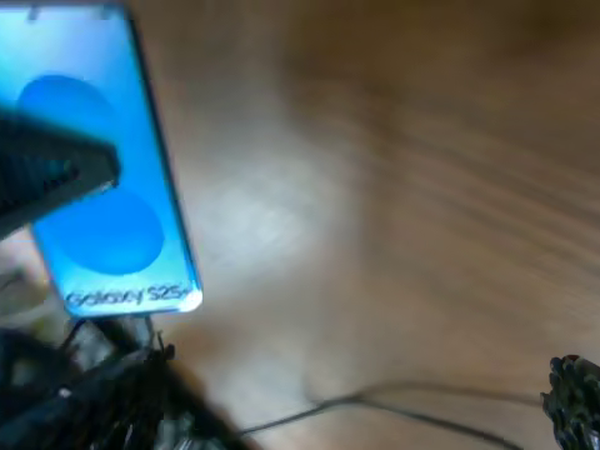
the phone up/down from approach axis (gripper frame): up 0.062 m
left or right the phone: left
